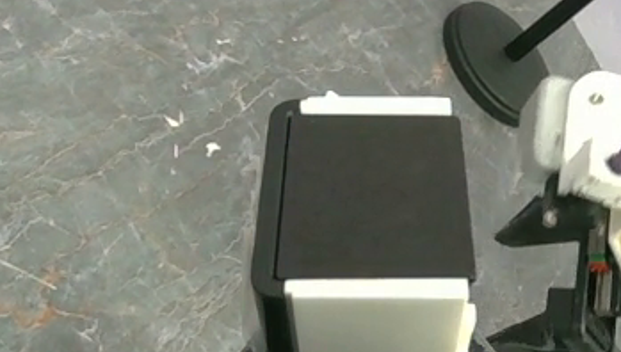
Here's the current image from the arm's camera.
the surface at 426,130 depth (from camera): 8.8 centimetres
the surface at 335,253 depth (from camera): 7.9 centimetres
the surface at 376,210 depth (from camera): 8.2 centimetres
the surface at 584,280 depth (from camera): 30.6 centimetres
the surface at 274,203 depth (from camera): 8.4 centimetres
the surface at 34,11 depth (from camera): 40.1 centimetres
